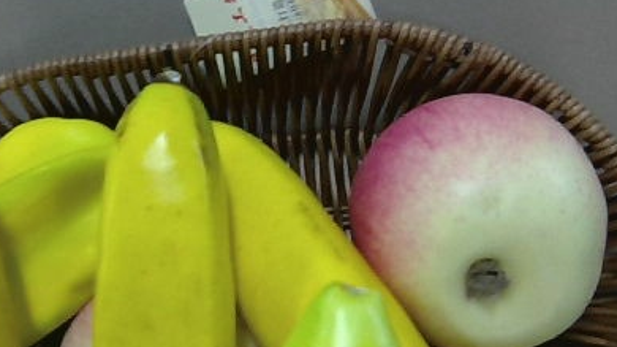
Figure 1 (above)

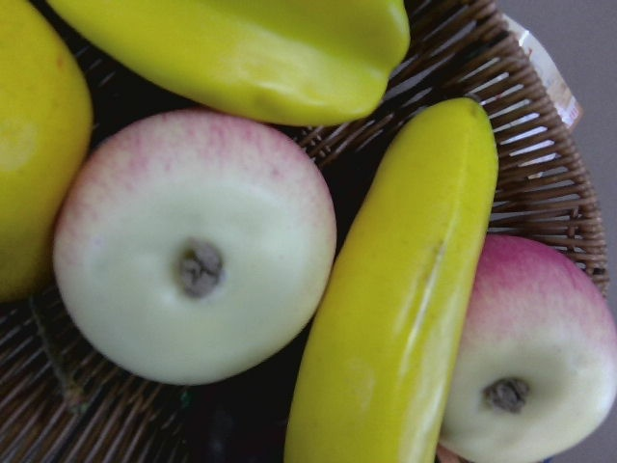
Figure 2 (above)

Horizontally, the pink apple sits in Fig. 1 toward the right.
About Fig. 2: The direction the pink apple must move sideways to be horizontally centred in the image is right.
